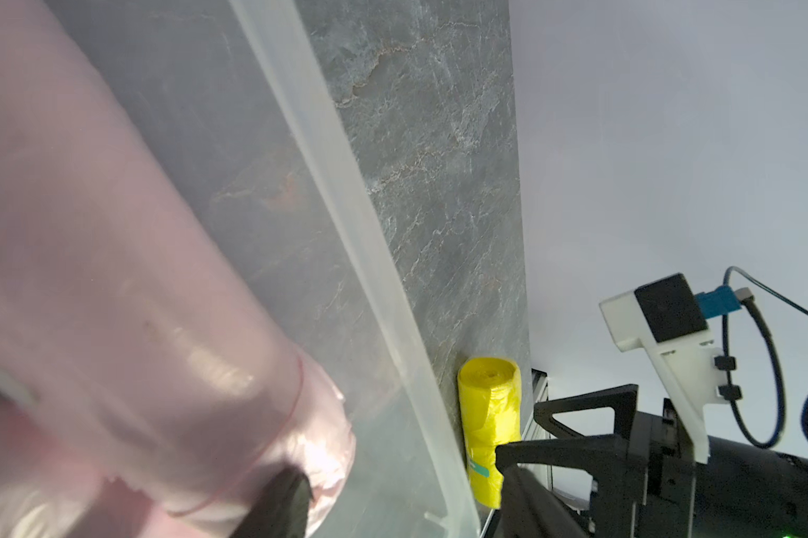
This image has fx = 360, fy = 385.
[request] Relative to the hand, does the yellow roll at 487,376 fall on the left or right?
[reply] For the yellow roll at 487,376, it's right.
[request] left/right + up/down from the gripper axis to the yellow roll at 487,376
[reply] It's 75 mm right and 108 mm down.
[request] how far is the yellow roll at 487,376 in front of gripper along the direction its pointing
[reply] 171 mm ahead.
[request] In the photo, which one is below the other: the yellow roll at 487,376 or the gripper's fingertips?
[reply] The gripper's fingertips appear below the yellow roll at 487,376 in the photo.
